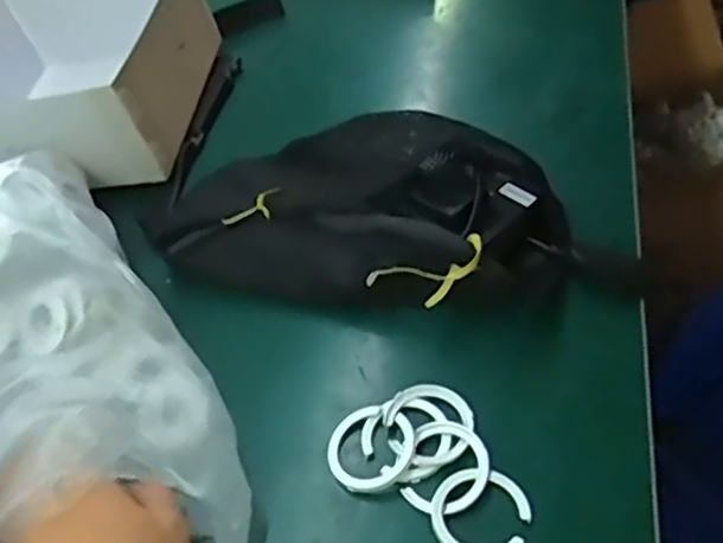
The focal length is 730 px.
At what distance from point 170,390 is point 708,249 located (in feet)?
4.068

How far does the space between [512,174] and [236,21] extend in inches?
16.21

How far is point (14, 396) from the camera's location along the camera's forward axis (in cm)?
41.6

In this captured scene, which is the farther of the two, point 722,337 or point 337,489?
point 722,337

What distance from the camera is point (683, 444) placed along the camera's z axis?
4.359 feet

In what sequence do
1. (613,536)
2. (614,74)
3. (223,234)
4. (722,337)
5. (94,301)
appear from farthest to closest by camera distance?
(722,337), (614,74), (223,234), (94,301), (613,536)

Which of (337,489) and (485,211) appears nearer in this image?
(337,489)

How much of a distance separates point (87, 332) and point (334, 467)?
0.580ft

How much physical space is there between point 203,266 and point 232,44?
1.181 ft

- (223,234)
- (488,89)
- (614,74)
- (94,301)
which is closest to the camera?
(94,301)

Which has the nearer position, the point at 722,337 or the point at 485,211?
the point at 485,211

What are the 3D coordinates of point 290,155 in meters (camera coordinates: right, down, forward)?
(-0.056, -0.091, 0.577)

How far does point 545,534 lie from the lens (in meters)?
0.380

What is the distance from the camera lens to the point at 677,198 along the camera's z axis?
1390 millimetres

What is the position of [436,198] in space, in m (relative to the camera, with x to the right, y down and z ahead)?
(0.051, -0.049, 0.496)

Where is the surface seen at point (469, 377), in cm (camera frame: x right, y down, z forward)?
(6.5, 6.4, 44.2)

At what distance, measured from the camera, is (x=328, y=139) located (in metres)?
0.580

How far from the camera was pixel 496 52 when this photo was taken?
2.578ft

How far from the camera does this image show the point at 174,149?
59.5cm

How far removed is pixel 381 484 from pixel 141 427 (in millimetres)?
136

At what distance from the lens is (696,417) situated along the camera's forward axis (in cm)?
132.9

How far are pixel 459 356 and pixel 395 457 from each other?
0.253ft

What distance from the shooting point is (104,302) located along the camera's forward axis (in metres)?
0.458
